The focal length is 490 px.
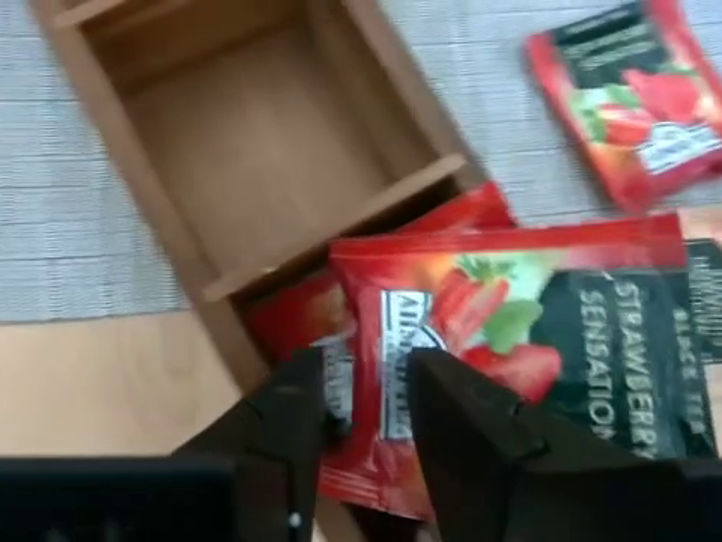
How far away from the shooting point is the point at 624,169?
0.18m

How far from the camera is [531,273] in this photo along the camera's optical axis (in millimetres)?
106

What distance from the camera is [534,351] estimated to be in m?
0.10

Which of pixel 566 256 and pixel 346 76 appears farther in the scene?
pixel 346 76

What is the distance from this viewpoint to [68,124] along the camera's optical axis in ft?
0.52

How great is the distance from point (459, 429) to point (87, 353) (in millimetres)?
124

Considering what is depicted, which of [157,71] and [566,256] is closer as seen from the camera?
[566,256]

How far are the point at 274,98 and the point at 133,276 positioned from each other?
7.7 cm

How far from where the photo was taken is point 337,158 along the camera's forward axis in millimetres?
167

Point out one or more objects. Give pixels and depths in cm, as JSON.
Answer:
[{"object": "red strawberry tea sachet", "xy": [519, 339], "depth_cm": 10.4}]

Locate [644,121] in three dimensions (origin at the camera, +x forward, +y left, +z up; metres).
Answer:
(0.184, -0.101, 0.054)

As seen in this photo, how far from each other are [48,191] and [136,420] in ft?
0.27

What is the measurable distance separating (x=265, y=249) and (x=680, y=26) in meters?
0.18

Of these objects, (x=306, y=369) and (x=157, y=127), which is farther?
(x=157, y=127)

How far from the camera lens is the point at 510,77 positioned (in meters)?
0.18

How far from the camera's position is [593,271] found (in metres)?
0.11

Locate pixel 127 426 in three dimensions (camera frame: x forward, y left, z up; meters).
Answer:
(0.146, 0.074, -0.049)

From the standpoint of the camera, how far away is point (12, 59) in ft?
0.52
